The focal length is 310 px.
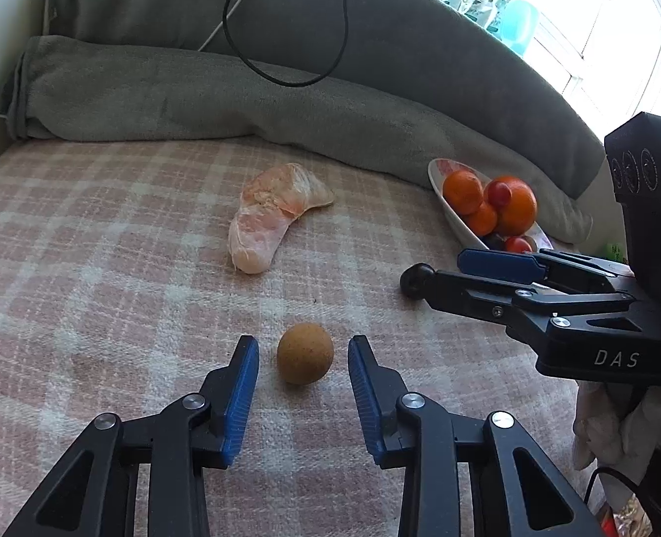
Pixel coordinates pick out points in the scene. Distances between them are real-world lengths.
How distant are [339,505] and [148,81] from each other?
1.034 feet

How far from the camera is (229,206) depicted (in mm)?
188

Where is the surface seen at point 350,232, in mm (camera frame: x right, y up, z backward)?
(14, 25, -213)

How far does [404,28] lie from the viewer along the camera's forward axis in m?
0.223

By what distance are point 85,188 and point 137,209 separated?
50 millimetres

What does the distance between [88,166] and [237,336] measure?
0.177 metres

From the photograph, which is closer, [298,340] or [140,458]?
[140,458]

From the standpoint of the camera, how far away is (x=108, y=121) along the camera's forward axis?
18.3cm

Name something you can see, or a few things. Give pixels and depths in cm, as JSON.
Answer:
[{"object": "pink-and-white checked blanket", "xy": [87, 283], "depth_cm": 11.6}, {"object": "small brown round fruit", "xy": [305, 353], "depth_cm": 12.2}]

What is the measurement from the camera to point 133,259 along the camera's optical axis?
0.138 m

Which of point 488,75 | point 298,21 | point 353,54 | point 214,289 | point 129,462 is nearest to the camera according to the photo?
point 129,462

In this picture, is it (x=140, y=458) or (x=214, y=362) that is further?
(x=214, y=362)

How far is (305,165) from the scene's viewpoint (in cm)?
25.6

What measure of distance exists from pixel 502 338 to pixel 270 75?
282 millimetres

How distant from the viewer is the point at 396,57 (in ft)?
0.809

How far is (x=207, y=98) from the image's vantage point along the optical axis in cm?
20.7

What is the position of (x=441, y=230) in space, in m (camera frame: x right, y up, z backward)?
(0.102, 0.035, -0.266)

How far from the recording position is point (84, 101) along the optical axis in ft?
0.542
